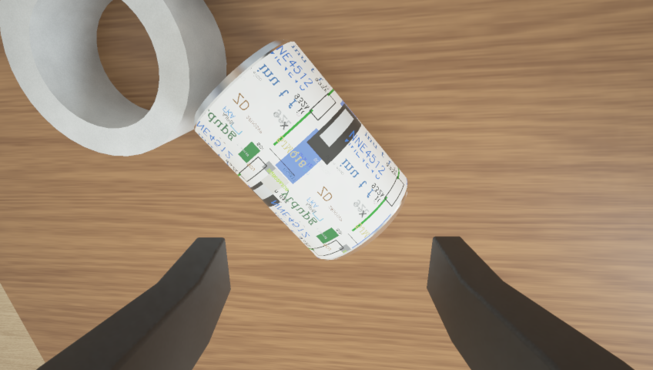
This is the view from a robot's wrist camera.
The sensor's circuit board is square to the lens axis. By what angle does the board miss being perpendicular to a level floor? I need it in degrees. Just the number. 65
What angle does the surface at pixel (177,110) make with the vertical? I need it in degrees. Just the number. 90
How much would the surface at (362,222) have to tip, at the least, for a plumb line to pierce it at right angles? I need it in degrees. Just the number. 20
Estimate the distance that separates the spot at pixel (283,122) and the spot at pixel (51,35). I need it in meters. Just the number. 0.16
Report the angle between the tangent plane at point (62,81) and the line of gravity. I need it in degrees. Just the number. 0
